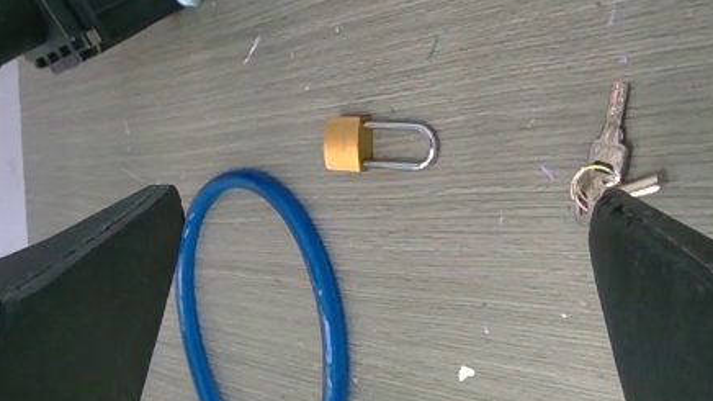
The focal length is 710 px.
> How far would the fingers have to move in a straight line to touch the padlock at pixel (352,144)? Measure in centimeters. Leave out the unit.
23.2
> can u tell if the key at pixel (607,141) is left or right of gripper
right
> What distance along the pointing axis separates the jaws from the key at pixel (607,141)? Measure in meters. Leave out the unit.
0.096
